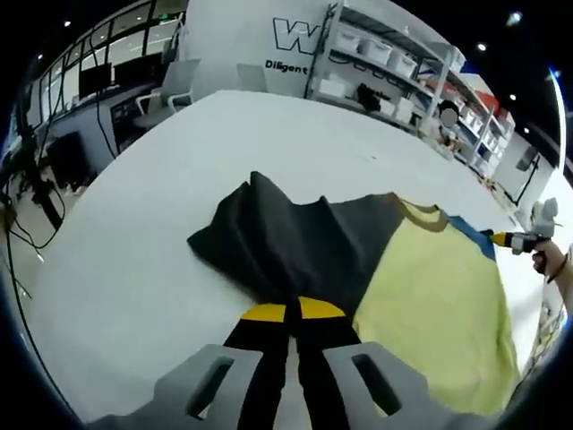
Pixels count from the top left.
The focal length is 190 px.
Prompt: How far away from the viewer does the brown collar at (422, 215) sit? Round it. Answer in a sentence.
Response: It's 0.24 m away.

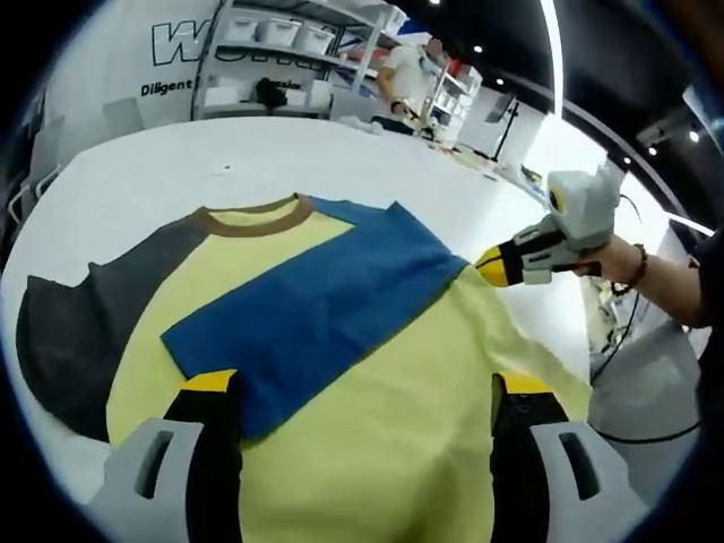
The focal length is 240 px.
Prompt: How far away from the viewer does the T-shirt at (372, 420) sit? Round it. Answer in a sentence.
Response: It's 0.12 m away.

